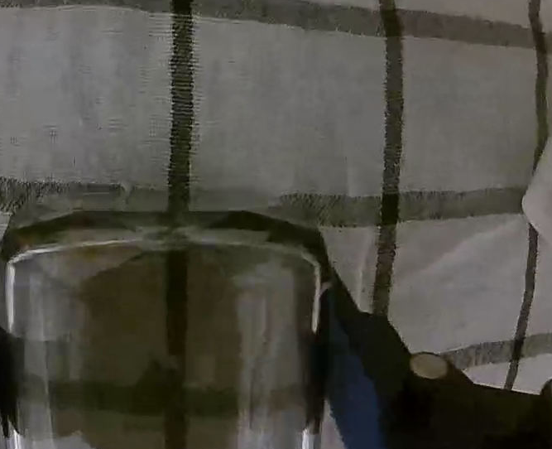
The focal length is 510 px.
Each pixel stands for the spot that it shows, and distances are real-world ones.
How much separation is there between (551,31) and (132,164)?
0.476 feet

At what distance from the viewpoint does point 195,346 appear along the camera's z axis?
0.305ft

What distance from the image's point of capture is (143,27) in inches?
4.55

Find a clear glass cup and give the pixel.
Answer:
(159,427)

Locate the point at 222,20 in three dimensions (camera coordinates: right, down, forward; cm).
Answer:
(-1.2, -5.1, 12.0)

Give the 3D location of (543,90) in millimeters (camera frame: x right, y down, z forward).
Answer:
(93, -39, 151)

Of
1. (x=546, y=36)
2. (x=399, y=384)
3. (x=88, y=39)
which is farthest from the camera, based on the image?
(x=546, y=36)

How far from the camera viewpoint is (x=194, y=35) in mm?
119

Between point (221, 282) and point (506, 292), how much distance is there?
110 millimetres

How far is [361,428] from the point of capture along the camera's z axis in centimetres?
8.5

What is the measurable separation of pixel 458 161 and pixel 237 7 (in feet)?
0.256

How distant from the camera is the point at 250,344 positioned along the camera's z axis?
0.096 meters

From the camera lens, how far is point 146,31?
0.116 m

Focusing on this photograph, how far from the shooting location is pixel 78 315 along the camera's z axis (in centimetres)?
8.7

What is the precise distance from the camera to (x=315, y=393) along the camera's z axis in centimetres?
10.3

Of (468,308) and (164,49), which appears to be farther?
(468,308)
